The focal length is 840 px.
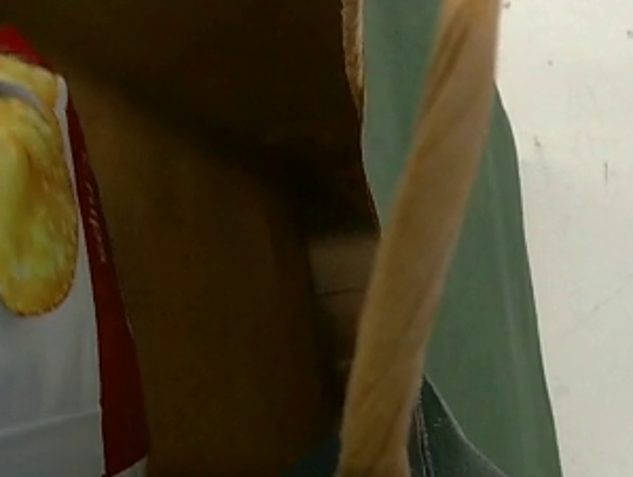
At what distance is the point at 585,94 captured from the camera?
1.527ft

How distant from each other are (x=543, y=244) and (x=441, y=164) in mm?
392

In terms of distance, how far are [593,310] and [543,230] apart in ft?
0.171

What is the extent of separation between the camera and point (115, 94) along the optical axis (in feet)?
0.744

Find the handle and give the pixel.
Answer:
[447, 111]

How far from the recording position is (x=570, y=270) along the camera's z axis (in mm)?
444

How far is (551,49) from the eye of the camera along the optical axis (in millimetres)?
467

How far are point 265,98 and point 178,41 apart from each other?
39 millimetres

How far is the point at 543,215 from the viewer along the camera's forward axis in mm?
447

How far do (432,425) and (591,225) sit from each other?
1.203 feet

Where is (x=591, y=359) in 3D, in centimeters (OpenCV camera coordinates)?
(14.9, 6.5, 43.6)

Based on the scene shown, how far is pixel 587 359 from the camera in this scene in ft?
1.431

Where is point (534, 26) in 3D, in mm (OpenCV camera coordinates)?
(124, -120, 469)

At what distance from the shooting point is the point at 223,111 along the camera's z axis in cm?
25.3

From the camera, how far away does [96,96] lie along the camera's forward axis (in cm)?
22.0
